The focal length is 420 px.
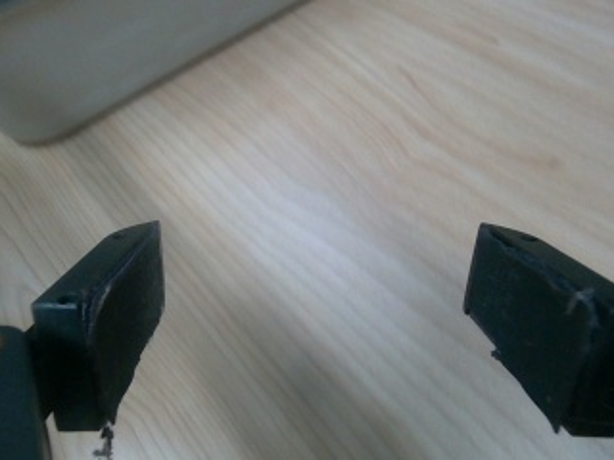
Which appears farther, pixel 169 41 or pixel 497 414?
pixel 169 41

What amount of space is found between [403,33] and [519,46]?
0.07 m

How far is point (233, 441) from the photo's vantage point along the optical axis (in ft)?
0.47

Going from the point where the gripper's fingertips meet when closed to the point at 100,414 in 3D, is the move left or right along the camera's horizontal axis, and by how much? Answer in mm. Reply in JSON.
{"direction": "left", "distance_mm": 33}

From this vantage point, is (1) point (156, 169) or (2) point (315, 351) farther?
(1) point (156, 169)

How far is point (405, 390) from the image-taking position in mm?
153

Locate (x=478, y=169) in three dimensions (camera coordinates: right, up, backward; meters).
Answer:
(0.081, 0.029, -0.205)

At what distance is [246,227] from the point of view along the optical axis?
18.9 cm

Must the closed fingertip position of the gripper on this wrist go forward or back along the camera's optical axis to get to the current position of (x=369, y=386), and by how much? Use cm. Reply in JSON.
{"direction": "forward", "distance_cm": 4.1}

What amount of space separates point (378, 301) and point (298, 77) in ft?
0.47

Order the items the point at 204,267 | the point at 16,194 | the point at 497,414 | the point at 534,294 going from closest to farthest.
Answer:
the point at 534,294 < the point at 497,414 < the point at 204,267 < the point at 16,194

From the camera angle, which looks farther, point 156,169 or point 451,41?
point 451,41

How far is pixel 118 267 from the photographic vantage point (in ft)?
0.23

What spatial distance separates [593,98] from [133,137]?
24.4 centimetres

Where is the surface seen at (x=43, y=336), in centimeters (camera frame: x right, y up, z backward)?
(-4.0, -1.6, -6.0)

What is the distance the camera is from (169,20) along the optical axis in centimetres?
21.4

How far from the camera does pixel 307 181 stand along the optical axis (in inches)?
7.96

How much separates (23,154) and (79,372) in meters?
0.20

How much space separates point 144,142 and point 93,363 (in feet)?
0.58

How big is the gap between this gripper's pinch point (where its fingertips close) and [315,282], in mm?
64

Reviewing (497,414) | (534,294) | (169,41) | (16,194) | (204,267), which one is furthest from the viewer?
(169,41)

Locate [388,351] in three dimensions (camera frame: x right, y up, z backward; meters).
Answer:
(0.030, -0.046, -0.160)

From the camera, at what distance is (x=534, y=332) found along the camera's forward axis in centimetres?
7.9

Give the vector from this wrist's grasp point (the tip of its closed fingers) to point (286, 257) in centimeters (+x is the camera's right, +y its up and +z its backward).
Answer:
(-0.9, -0.6, -6.8)

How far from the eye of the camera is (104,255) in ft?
0.25

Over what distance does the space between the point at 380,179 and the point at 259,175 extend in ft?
0.19

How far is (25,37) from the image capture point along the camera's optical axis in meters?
0.17
